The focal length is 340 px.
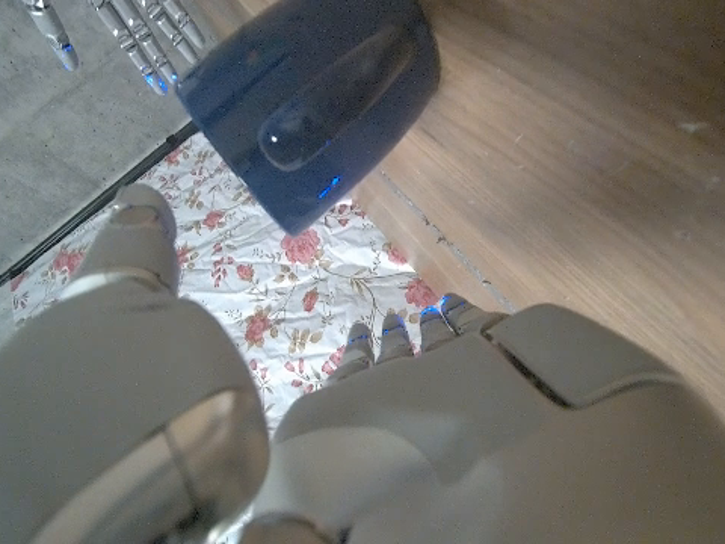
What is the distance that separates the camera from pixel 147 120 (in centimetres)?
93.4

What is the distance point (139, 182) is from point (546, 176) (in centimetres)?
107.0

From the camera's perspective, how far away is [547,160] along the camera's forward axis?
5.63 inches

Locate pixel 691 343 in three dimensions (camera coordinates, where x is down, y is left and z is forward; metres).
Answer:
(0.028, -0.139, 0.137)

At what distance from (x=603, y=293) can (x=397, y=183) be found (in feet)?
0.737

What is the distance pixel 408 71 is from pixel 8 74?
3.320 feet

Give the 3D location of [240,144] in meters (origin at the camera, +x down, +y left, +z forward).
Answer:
(-0.046, 0.048, 0.137)

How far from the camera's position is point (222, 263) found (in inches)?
29.37

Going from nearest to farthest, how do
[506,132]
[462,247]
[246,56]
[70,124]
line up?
[246,56] → [506,132] → [462,247] → [70,124]

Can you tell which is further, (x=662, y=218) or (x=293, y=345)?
(x=293, y=345)

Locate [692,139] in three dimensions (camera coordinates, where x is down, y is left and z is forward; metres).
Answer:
(-0.033, -0.090, 0.090)

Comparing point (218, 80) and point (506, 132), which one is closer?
point (218, 80)

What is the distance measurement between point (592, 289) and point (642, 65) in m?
0.113

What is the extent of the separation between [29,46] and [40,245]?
46.9 centimetres

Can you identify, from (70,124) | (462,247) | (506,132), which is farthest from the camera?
(70,124)

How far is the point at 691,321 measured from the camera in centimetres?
12.9

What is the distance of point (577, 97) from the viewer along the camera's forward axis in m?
0.112

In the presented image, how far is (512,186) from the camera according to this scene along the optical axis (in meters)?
0.178

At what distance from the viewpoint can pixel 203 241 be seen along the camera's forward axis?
0.790 m

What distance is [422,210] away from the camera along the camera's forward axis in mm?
338

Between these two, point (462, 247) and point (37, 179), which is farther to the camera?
point (37, 179)

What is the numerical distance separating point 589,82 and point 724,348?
0.351 ft

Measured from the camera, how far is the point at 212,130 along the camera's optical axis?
135 millimetres
